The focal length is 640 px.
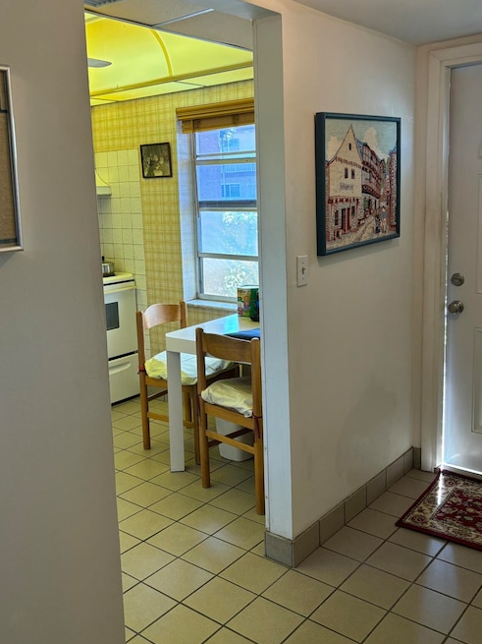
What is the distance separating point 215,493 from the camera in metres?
3.32

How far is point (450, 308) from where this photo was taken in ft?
10.9

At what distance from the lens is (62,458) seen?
169 centimetres

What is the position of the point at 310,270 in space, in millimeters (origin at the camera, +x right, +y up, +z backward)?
(276, 203, -2545)

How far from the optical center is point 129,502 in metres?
3.22

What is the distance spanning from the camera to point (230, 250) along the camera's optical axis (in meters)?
4.44

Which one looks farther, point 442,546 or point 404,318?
point 404,318

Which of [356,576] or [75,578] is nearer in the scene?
[75,578]

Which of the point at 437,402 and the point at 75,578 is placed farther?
the point at 437,402

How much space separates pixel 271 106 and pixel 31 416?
1.41m

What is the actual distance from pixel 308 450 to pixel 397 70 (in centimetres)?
180

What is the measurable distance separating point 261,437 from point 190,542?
0.58 metres

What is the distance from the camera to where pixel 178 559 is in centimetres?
273

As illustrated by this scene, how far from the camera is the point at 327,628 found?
230 centimetres

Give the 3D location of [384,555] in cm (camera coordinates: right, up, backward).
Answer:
(59, -96, -272)

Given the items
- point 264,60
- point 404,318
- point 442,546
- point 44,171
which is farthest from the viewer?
point 404,318

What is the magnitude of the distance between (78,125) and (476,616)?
6.93ft

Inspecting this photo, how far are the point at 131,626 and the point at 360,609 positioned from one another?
2.72ft

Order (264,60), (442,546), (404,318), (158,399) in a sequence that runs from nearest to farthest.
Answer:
(264,60) → (442,546) → (404,318) → (158,399)

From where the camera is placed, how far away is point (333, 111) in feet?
8.46

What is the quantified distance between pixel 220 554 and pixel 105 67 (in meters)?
2.79

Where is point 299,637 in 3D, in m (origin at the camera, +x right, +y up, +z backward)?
(0.20, -1.07, -2.26)

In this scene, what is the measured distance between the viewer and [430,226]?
3243mm
